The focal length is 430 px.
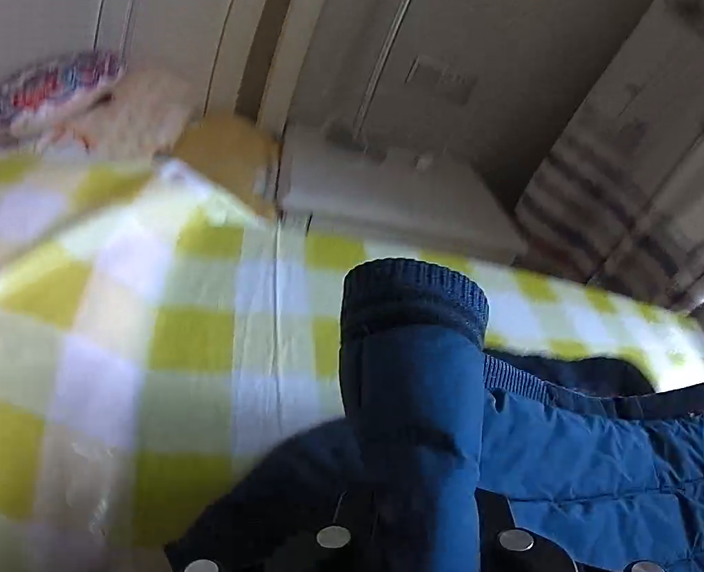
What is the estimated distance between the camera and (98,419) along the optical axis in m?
0.191

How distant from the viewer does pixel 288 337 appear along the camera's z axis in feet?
0.939

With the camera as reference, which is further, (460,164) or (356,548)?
(460,164)

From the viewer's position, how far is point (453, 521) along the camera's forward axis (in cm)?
7.3

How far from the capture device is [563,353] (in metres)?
0.355

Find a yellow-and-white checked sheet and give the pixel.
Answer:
(41, 338)

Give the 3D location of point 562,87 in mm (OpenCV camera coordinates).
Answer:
(546, -576, 983)

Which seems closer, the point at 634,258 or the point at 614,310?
the point at 614,310

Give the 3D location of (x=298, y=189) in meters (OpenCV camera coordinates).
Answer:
(-0.100, -0.176, 0.756)

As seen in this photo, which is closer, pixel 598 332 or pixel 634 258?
pixel 598 332

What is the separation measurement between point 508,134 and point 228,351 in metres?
1.074

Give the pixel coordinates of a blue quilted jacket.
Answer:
(682, 462)

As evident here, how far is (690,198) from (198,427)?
2.801ft

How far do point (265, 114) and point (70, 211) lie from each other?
2.577ft

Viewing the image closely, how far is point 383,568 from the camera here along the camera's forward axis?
68mm

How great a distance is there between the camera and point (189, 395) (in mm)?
228

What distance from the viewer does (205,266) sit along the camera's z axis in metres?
0.313

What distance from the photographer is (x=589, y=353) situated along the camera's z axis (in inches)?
14.45

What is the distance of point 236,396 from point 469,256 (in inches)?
26.35
